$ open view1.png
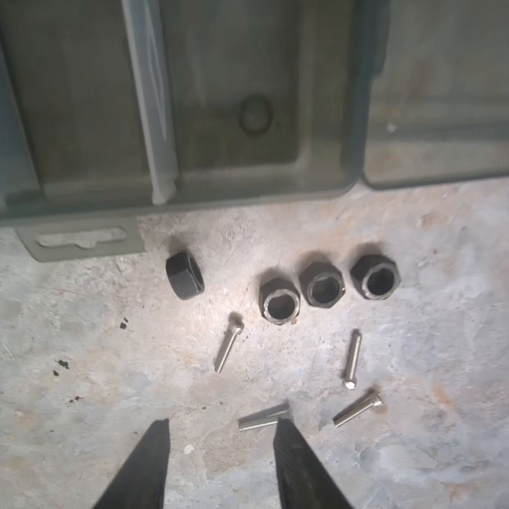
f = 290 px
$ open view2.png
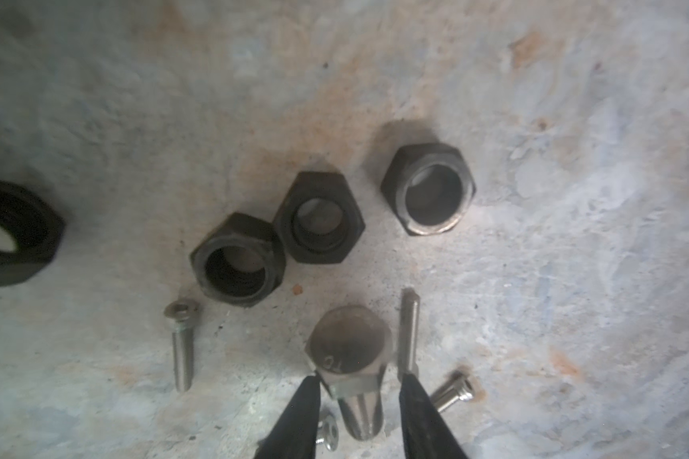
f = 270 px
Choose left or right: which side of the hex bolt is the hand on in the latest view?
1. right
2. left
1.
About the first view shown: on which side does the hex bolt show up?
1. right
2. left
1.
